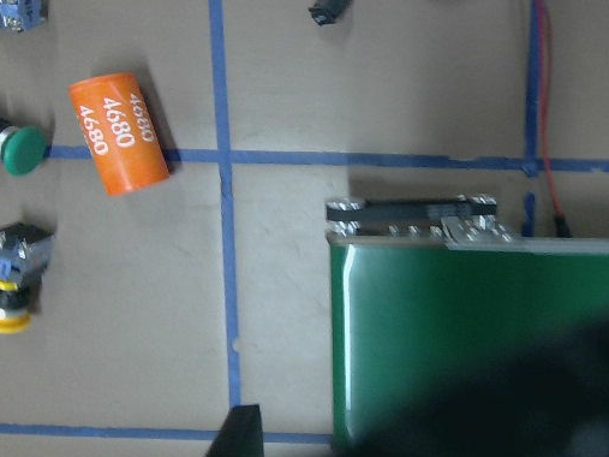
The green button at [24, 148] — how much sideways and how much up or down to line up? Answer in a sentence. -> Aligning the claw with the green button at [24, 148] in the end effector's frame takes 277 millimetres left and 77 millimetres up.
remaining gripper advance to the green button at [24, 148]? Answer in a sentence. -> In the gripper's forward direction, the gap from the tips to the green button at [24, 148] measures 254 millimetres.
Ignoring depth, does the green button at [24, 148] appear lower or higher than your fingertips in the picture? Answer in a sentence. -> The green button at [24, 148] is higher in the picture.
